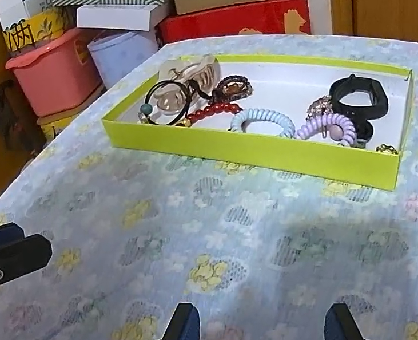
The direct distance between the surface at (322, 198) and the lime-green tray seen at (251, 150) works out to 0.07 metres.
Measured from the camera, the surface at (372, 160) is 0.22 metres away.
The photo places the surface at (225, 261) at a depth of 0.21 metres.
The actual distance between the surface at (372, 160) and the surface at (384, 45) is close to 0.31 metres.
